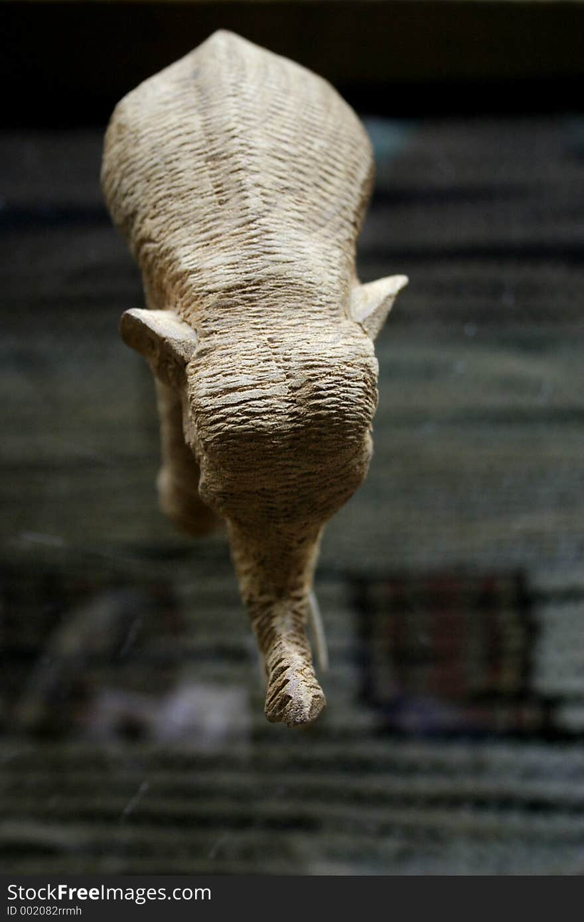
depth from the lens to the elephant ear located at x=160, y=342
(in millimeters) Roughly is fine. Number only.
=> 241
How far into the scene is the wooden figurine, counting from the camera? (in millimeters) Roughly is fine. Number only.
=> 233
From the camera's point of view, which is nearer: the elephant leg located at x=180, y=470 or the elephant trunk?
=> elephant trunk
